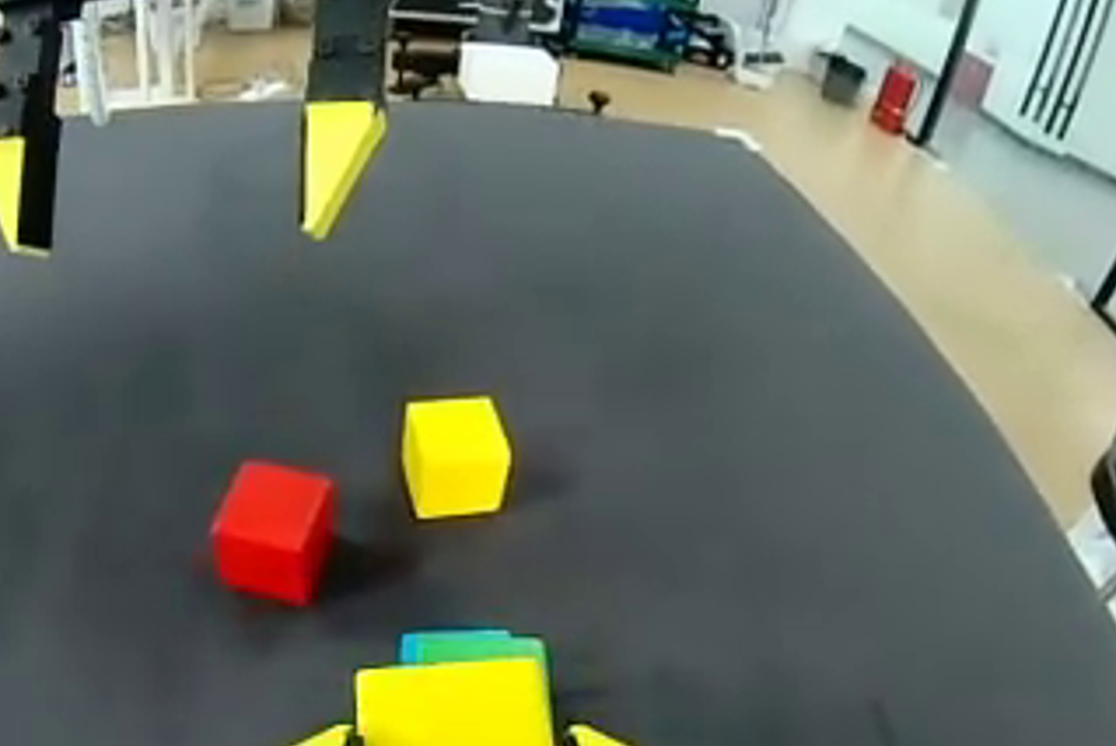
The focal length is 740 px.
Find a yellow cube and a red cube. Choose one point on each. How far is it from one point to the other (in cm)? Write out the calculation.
Yellow cube: at (453, 439), depth ~ 24.7 cm
Red cube: at (274, 527), depth ~ 21.3 cm
Difference across the image ~ 5.8 cm
Depth difference = 24.7 - 21.3 = 3.4 cm
Straight-line distance = sqrt(difference across the image**2 + depth difference**2) = sqrt(5.8**2 + 3.4**2) = 6.7 cm
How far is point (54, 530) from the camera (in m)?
0.230
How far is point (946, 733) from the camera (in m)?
0.219
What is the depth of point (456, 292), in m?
0.356
